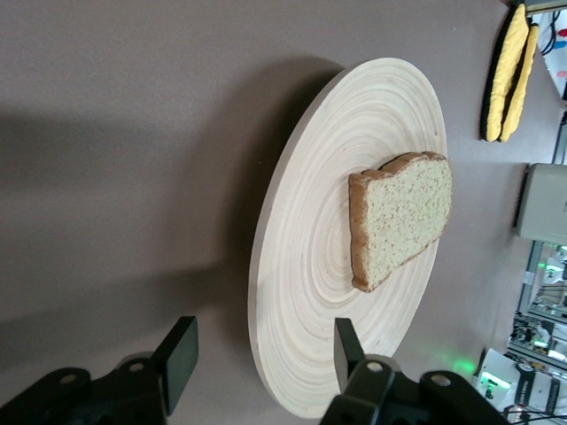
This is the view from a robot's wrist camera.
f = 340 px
- On the wrist camera, does the arm need to shift up or down to be pointed dead at the bread?
A. up B. down
- A.
- How far forward of the tool tip is the bread, along the tool axis?
A. 10 cm B. 17 cm C. 52 cm D. 30 cm
- B.
- Is the bread to your left, gripper-wise?
A. No B. Yes
- A.
